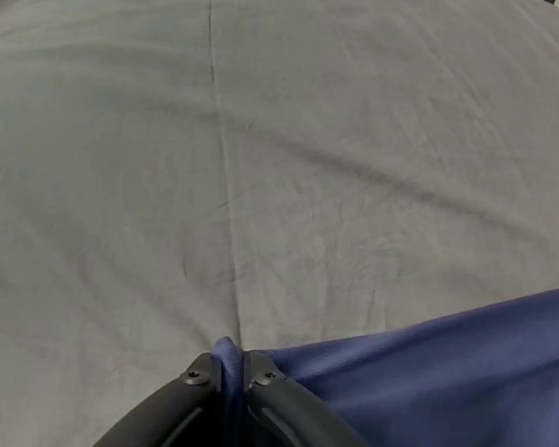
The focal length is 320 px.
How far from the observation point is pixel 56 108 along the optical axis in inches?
8.04

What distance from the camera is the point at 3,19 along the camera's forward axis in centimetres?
31.7

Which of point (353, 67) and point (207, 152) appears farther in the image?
point (353, 67)

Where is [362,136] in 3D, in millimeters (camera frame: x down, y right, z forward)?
(-58, 58, 213)

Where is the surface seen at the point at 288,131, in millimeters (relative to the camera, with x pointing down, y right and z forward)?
(-61, 7, 208)

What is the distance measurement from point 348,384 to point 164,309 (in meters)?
0.091

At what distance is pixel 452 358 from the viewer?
13.8cm

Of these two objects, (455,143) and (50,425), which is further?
(455,143)

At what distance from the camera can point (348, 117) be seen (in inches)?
8.73

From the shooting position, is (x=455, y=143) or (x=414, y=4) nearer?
(x=455, y=143)

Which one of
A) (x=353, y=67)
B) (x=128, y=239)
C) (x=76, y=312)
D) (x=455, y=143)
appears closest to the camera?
(x=76, y=312)

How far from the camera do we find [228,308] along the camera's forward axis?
14.7 centimetres

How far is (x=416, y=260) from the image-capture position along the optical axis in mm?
171

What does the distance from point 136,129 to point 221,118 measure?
5.8 cm

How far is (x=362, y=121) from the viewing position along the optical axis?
0.222m

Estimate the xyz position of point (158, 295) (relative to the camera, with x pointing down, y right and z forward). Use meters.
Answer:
(0.035, -0.057, 0.145)

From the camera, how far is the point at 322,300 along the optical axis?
0.154 meters

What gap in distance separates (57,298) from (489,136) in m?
0.328

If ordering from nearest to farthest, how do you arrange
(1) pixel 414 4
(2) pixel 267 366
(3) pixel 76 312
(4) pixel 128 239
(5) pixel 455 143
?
(2) pixel 267 366
(3) pixel 76 312
(4) pixel 128 239
(5) pixel 455 143
(1) pixel 414 4

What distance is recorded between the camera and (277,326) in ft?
0.478

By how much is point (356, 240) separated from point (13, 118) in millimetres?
279

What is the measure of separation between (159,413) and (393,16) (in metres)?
0.435

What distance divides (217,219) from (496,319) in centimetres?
16.0
